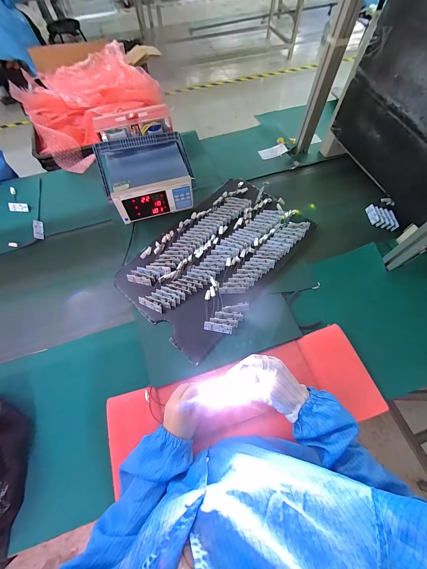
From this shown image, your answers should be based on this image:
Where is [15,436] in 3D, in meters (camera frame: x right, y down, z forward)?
(-0.401, 0.307, 0.465)

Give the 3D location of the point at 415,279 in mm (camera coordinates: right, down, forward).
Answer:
(549, -12, 626)

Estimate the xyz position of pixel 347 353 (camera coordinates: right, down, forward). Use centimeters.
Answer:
(30.2, 15.5, 51.8)

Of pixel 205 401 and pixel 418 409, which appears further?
pixel 418 409

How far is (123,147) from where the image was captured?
2.183 feet

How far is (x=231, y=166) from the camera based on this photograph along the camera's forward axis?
83.2cm

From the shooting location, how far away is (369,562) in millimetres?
174

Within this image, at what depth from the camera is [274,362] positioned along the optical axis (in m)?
0.384

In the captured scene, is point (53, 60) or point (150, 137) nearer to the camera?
point (150, 137)

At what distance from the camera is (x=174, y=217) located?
0.690 m

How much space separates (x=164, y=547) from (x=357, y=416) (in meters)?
0.442

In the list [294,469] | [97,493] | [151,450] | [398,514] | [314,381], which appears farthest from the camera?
[97,493]

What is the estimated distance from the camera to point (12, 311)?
2.346 feet

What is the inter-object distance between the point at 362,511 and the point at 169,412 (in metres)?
0.303

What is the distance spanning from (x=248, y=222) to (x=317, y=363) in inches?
16.21

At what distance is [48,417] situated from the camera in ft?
1.689

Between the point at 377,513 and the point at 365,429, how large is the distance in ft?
3.838

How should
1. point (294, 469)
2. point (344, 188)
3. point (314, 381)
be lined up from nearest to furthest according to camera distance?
point (294, 469)
point (314, 381)
point (344, 188)

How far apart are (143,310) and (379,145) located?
2.512 feet

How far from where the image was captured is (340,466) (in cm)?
33.4

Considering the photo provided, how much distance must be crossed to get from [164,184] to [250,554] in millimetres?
690

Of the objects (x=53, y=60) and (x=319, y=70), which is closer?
(x=319, y=70)

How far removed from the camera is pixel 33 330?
0.809 m
